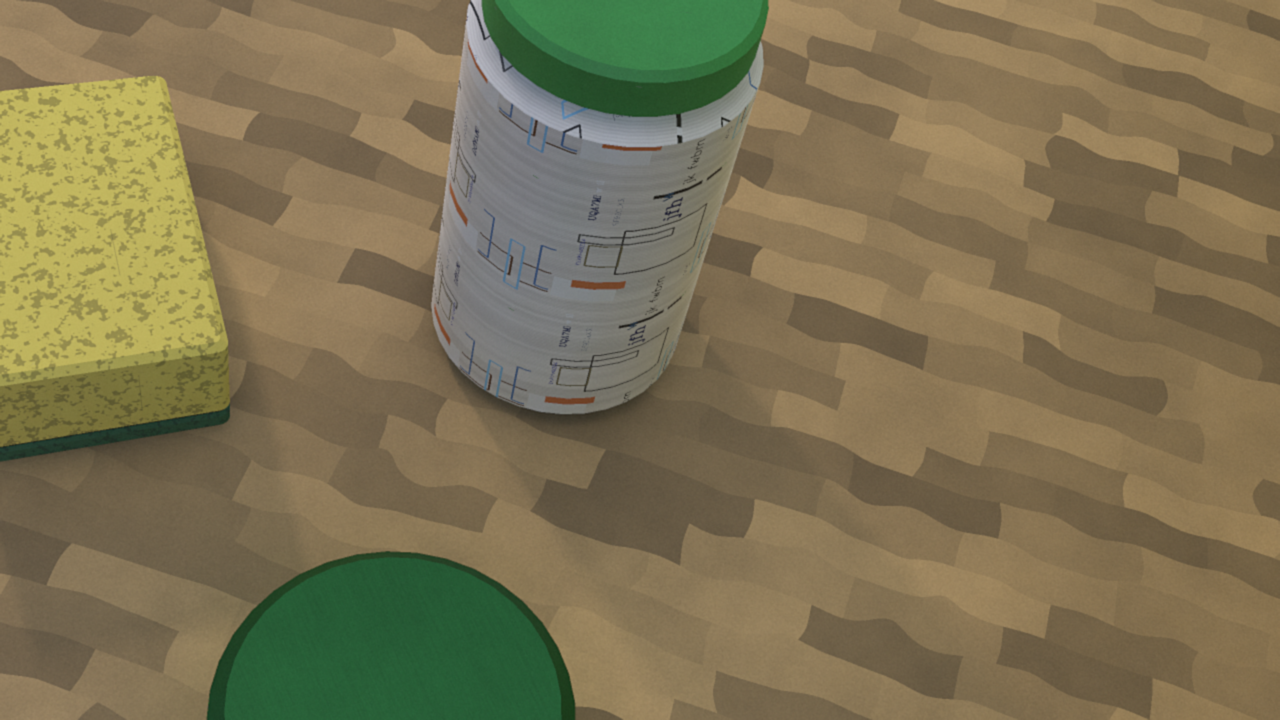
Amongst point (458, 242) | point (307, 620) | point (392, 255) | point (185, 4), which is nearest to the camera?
point (307, 620)

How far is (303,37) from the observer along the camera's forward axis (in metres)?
0.56

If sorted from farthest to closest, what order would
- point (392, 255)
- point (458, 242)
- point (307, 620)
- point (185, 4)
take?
1. point (185, 4)
2. point (392, 255)
3. point (458, 242)
4. point (307, 620)

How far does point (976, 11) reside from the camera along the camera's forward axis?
631 mm

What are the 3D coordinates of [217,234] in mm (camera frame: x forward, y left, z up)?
(507, 126, 38)

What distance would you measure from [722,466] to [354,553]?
0.356 ft

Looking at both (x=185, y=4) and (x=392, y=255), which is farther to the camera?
(x=185, y=4)

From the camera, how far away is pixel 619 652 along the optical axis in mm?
448

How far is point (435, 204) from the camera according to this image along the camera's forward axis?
52.9cm

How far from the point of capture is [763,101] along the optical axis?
0.58 m

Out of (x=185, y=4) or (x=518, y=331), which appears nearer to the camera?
(x=518, y=331)

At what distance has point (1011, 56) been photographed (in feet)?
2.03

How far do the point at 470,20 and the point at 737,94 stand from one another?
0.07m

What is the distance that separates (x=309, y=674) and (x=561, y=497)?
0.10 metres

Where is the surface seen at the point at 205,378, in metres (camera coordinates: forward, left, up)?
(0.448, 0.115, -0.005)

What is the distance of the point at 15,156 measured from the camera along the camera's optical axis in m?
0.47

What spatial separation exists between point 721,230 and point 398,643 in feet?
0.65

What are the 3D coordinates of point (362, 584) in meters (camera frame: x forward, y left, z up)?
(0.408, 0.067, -0.054)

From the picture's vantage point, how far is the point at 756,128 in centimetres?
57.4

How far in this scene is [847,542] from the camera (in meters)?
0.48

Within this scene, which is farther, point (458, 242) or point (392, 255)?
point (392, 255)

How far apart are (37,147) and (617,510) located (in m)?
0.19

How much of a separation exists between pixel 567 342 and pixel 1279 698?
0.732 ft
